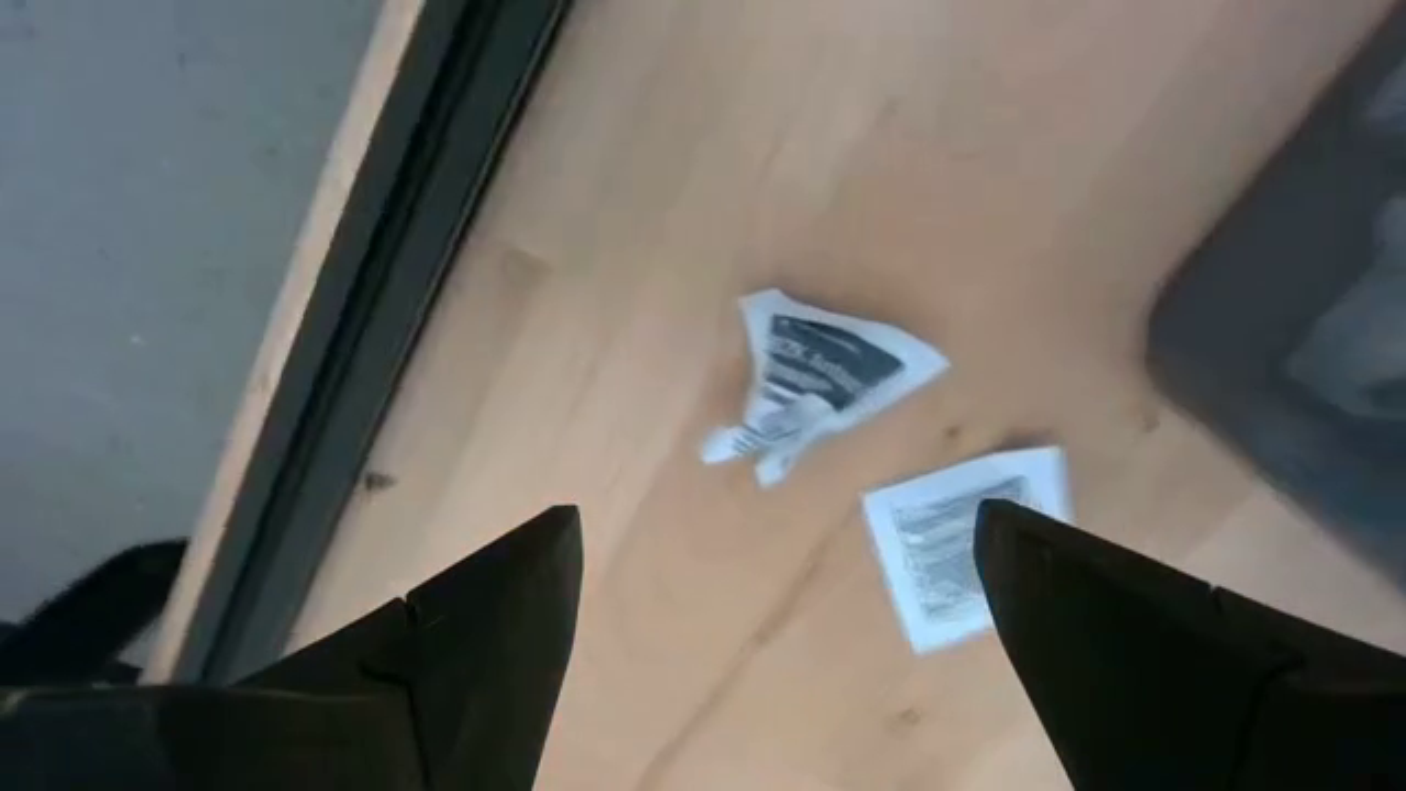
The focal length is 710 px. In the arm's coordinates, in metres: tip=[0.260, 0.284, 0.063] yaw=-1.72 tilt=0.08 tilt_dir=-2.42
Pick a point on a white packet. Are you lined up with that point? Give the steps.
White packet: pixel (838, 363)
Spot straight below the gripper: (737, 380)
Offset right in the image ≈ 0.022 m
Offset up in the image ≈ 0.005 m
Image right, in the arm's axes = (cos(yaw), sin(yaw)) = (cos(-1.72), sin(-1.72)) = (-0.149, -0.989)
Image up, in the arm's axes = (-sin(yaw), cos(yaw)) = (0.989, -0.149)
Move = offset right × image right + offset up × image up = 0.022 × (-0.149, -0.989) + 0.005 × (0.989, -0.149) = (0.002, -0.023) m
New position = tip + move = (0.260, 0.284) + (0.002, -0.023) = (0.262, 0.261) m
Distance to move = √(0.002² + (-0.023)²) = 0.023 m
Lined up (within 0.02 m)? 0.023 ≥ 0.02, so no
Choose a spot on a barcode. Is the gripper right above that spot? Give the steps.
Barcode: pixel (934, 526)
Spot straight below the gripper: (737, 380)
Offset right in the image ≈ 0.052 m
Offset up in the image ≈ -0.042 m
Image right, in the arm's axes = (cos(yaw), sin(yaw)) = (cos(-1.72), sin(-1.72)) = (-0.149, -0.989)
Image up, in the arm's axes = (-sin(yaw), cos(yaw)) = (0.989, -0.149)
Move = offset right × image right + offset up × image up = 0.052 × (-0.149, -0.989) + (-0.042) × (0.989, -0.149) = (-0.049, -0.045) m
New position = tip + move = (0.260, 0.284) + (-0.049, -0.045) = (0.211, 0.239) m
Distance to move = √((-0.049)² + (-0.045)²) = 0.067 m
Lined up (within 0.02 m)? 0.067 ≥ 0.02, so no
